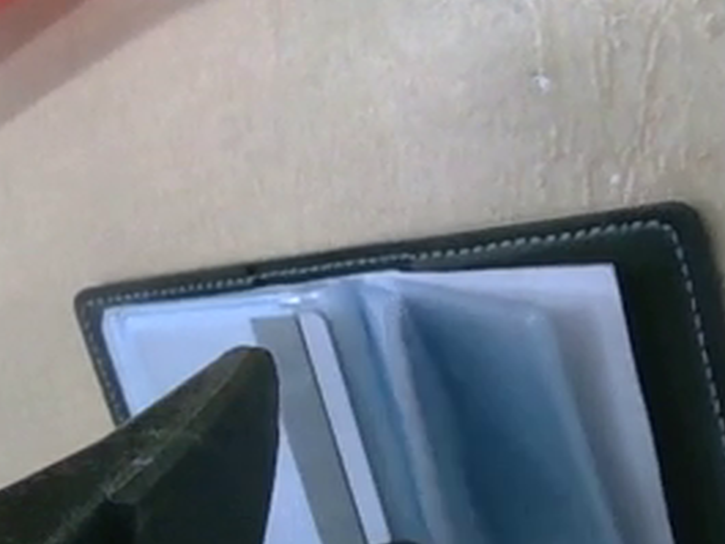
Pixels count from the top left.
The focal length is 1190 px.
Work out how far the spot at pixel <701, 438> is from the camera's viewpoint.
About 19.4 centimetres from the camera.

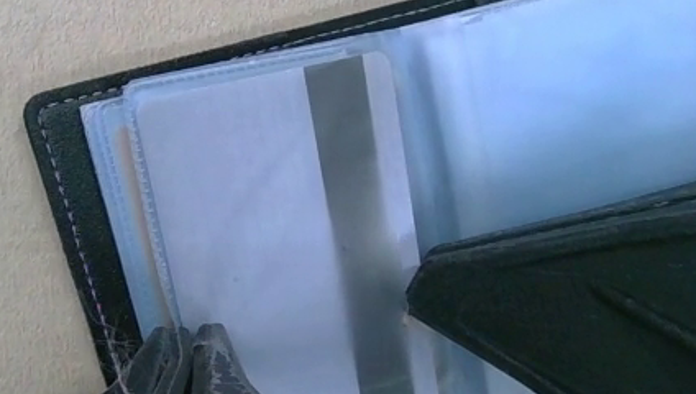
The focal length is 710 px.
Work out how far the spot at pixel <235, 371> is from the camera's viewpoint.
About 11.0 centimetres from the camera.

